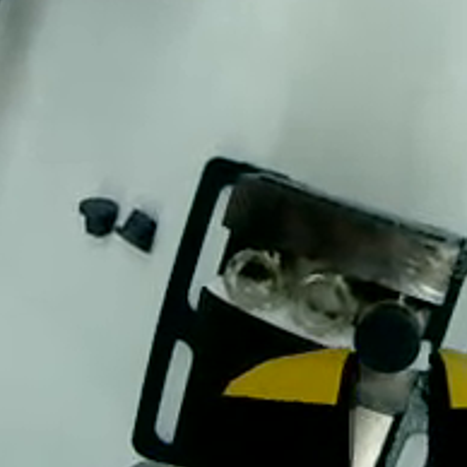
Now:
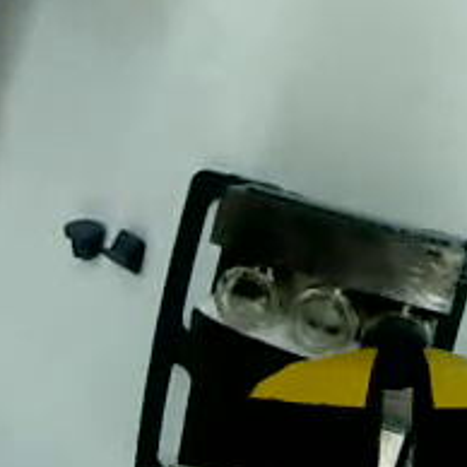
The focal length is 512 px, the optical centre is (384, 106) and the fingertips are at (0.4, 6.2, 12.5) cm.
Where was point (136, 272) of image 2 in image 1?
[146, 250]
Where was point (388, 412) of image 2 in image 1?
[379, 395]
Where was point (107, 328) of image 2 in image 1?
[113, 303]
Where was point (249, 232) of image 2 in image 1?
[258, 217]
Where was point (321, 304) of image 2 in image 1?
[323, 289]
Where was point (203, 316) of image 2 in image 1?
[211, 295]
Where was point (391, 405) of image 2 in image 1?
[381, 390]
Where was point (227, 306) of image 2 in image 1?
[235, 287]
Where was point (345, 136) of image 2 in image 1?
[352, 130]
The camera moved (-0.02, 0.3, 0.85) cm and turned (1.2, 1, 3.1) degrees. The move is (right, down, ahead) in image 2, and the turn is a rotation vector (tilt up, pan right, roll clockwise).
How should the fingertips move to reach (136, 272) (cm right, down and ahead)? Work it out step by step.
In image 1: (146, 250)
Lens distortion: too large to triangulate
Estimated depth ≈ 18.7 cm
Right of the camera ≈ -10.3 cm
Down from the camera ≈ 6.9 cm
From the fingertips = (right, down, depth) − fingertips = (-10.3, 6.9, 18.7) − (0.4, 6.2, 12.5) = (-10.7, 0.7, 6.2) cm
Between the fingers? no
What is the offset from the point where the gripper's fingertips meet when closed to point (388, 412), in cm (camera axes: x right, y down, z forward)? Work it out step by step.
In image 1: (379, 395)
Lens distortion: too large to triangulate
Estimated depth ≈ 13.5 cm
Right of the camera ≈ 0.1 cm
Down from the camera ≈ 9.3 cm
From the fingertips = (right, down, depth) − fingertips = (0.1, 9.3, 13.5) − (0.4, 6.2, 12.5) = (-0.3, 3.1, 1.0) cm
Between the fingers? no
